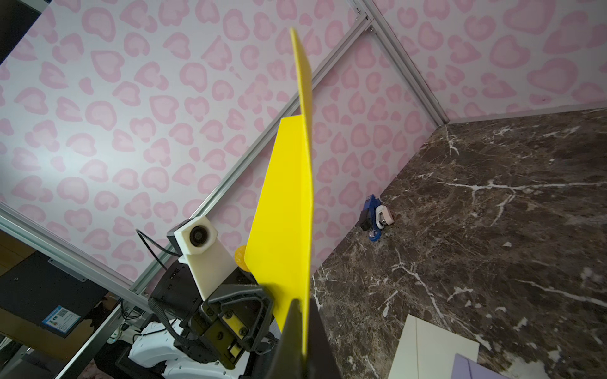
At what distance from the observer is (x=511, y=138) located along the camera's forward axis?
46.5 centimetres

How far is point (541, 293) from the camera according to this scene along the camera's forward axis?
0.285 meters

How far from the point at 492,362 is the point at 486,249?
160mm

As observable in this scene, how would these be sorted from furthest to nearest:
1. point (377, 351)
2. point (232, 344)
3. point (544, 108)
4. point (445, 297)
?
point (544, 108)
point (377, 351)
point (445, 297)
point (232, 344)

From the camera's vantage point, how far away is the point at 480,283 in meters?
0.343

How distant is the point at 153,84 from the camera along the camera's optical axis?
0.567m

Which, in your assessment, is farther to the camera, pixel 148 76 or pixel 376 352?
pixel 148 76

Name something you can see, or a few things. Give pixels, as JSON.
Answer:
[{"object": "sheet", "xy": [285, 196]}]

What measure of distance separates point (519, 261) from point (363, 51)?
59.5cm

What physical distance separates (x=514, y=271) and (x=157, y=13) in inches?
35.19

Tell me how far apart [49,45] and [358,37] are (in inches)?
30.35

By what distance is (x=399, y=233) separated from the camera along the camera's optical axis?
535 millimetres

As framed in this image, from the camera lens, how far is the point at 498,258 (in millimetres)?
346

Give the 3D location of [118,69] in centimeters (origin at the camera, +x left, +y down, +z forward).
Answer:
(47.1, -29.0, 54.5)

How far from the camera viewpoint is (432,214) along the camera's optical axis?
0.495 metres

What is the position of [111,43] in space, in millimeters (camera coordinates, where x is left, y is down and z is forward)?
(474, -344, 530)

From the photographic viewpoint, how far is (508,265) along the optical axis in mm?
331

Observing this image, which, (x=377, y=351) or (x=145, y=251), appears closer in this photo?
(x=377, y=351)
